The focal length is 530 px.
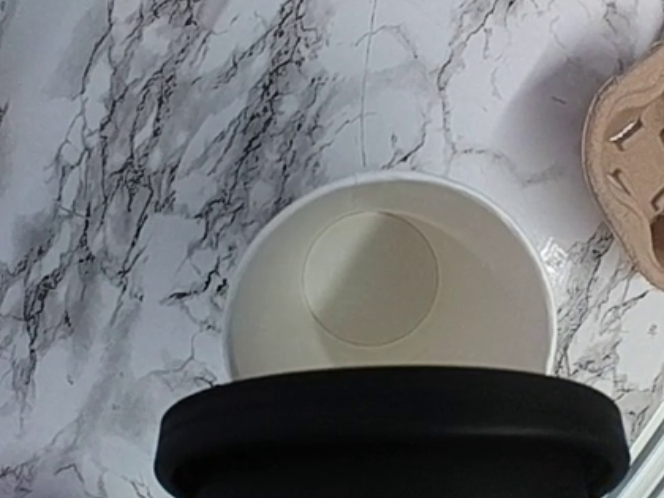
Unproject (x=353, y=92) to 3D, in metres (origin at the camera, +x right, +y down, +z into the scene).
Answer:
(0.009, -0.070, 0.234)

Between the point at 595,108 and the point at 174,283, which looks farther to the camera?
the point at 174,283

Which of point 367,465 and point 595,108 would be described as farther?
point 595,108

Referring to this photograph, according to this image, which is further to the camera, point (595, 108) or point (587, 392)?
point (595, 108)

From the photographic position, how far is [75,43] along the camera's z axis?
0.23 metres

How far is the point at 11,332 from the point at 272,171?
0.17 metres

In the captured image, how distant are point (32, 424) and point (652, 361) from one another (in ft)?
1.11

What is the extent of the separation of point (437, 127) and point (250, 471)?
7.75 inches

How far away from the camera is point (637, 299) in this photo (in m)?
0.24

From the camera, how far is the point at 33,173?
24.0 centimetres

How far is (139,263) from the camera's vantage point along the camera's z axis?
244mm

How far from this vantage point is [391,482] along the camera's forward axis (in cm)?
6.0

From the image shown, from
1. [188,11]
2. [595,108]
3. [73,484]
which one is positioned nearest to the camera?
[595,108]

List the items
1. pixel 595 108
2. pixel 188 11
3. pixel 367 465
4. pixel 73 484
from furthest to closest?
pixel 73 484, pixel 188 11, pixel 595 108, pixel 367 465

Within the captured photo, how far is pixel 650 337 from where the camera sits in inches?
9.63

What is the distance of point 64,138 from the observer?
0.24 m

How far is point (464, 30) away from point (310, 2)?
73 millimetres

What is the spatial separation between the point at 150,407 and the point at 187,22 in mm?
187

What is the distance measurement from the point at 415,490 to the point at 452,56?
0.701 feet

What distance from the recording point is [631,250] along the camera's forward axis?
0.20 m

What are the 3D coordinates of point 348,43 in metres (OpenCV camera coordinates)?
(0.006, -0.094, 0.232)

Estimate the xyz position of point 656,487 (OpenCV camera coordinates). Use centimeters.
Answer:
(19.1, 14.5, 25.6)

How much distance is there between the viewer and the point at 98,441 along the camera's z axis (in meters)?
0.25
